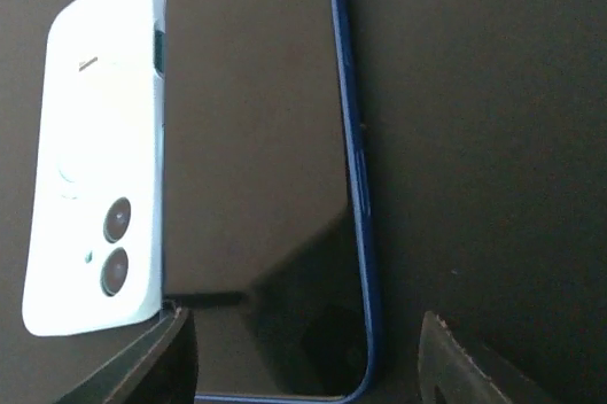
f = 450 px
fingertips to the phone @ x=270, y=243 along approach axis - 31 mm
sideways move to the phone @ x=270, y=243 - left 10 mm
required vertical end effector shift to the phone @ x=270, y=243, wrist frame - up 4 mm
